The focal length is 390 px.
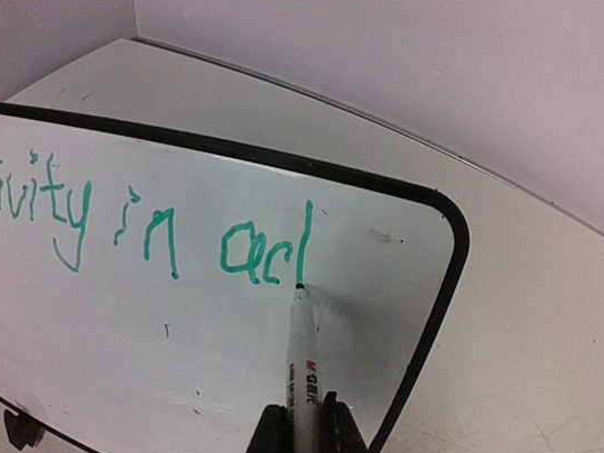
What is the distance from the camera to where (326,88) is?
571 mm

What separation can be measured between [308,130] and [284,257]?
370mm

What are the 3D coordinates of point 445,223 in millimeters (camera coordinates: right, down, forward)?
(47, -1, 120)

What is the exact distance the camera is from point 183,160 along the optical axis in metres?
0.129

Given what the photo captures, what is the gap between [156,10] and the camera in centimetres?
64.6

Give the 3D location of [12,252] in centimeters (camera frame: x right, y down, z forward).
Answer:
(-14.4, 1.3, 15.5)

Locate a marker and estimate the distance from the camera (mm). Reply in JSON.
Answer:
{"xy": [303, 366], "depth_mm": 99}

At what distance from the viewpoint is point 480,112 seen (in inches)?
18.14

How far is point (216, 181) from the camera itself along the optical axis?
129 millimetres

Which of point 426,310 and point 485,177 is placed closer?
point 426,310

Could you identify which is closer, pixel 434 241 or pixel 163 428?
pixel 434 241

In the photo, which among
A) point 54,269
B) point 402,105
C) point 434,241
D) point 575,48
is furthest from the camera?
point 402,105

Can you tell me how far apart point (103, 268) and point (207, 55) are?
613mm

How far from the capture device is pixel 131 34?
712 millimetres

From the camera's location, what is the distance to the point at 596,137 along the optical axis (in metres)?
0.382

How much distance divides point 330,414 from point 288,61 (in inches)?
22.84

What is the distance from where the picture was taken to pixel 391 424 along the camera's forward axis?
149 millimetres

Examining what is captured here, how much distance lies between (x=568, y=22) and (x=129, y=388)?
1.712 feet
